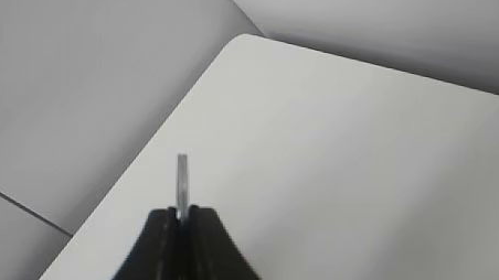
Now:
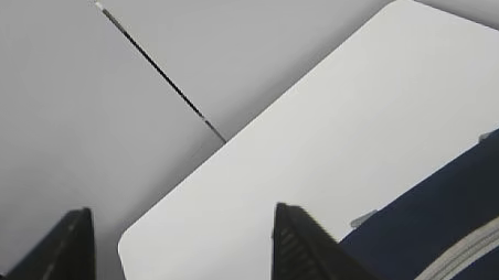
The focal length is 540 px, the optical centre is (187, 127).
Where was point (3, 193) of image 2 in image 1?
out of view
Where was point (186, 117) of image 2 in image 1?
[14, 220]
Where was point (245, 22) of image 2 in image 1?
[57, 93]
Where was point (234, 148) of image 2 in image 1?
[77, 248]
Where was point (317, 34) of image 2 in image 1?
[154, 91]
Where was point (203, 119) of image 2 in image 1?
[39, 218]
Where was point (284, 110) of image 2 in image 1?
[127, 190]
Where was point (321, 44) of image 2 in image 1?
[163, 102]
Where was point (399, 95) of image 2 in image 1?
[235, 152]
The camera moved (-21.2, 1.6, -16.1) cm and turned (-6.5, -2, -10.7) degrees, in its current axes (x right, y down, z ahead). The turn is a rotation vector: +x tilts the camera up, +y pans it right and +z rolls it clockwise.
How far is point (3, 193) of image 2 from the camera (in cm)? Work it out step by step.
Match in image 1: out of view, so can't triangulate
Depth ≈ 84.6 cm
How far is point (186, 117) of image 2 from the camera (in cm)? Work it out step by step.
Match in image 1: (14, 220)
Lens distortion: small
Corrected for the turn = (14, 220) rotated by (6.5, 2, 10.7) degrees = (28, 126)
Parallax in x = 28 - 186 = -158 px
Pixels from centre = 28 - 187 = -159 px
Depth = (focal length × move right - pixels from centre × move ahead) / parallax = (540 × (-21.2) - (-159) × (-16.1)) / (-158) = (-11448 - 2559.9) / (-158) = -14007.9 / (-158) = 88.7 cm
